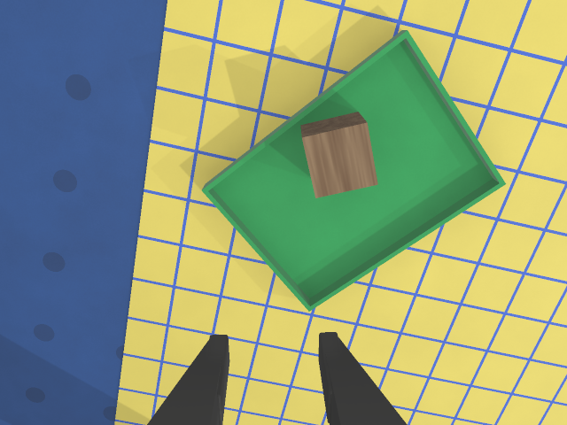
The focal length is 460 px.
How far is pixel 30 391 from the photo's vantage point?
0.35 meters

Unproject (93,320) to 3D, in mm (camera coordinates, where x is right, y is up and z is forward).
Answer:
(-132, -75, 322)

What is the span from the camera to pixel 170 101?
26.5 centimetres

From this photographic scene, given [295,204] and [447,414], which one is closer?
[295,204]

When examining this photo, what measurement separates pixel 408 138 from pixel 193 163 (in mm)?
128

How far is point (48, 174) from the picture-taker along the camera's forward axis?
0.930 ft

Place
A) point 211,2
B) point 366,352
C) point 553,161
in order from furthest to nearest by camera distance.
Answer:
point 366,352, point 553,161, point 211,2

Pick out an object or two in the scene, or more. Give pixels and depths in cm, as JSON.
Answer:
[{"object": "block", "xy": [339, 154], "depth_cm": 23.8}, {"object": "tray", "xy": [367, 220], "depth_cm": 28.7}]

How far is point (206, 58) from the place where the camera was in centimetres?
25.7

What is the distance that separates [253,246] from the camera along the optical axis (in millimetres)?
284

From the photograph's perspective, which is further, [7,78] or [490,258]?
[490,258]

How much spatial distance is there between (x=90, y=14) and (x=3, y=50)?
0.06m

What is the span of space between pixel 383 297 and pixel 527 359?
0.12 metres

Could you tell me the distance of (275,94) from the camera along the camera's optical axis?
0.26 meters

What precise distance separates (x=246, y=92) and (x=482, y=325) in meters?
0.22

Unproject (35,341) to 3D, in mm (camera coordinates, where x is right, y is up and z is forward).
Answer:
(-176, -91, 329)

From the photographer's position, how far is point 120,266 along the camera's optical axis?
12.04 inches

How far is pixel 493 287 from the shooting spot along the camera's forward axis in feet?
1.00
